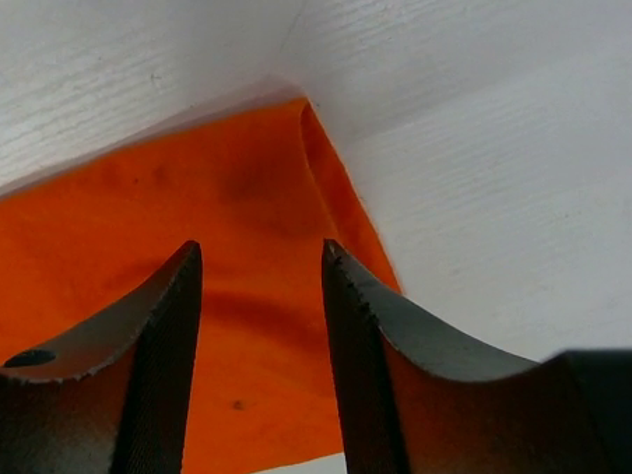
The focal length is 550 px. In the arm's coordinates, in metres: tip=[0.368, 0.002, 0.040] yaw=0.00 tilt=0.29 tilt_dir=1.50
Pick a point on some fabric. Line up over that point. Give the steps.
Fabric: at (252, 185)
Spot straight below the gripper: (262, 178)
Offset right in the picture ~ -0.003 m
Offset up in the picture ~ -0.002 m
Picture right, in the arm's axes = (cos(yaw), sin(yaw)) = (cos(0.00), sin(0.00)) = (1.000, 0.000)
Picture up, in the arm's axes = (-sin(yaw), cos(yaw)) = (0.000, 1.000)
Move = offset right * picture right + offset up * picture up = -0.003 * (1.000, 0.000) + (-0.002) * (0.000, 1.000) = (-0.003, -0.002) m
New position = tip + move = (0.368, 0.002) + (-0.003, -0.002) = (0.365, 0.000) m
Length of the move = sqrt((-0.003)**2 + (-0.002)**2) = 0.004 m
Already lined up (within 0.02 m)? 0.004 < 0.02, so yes
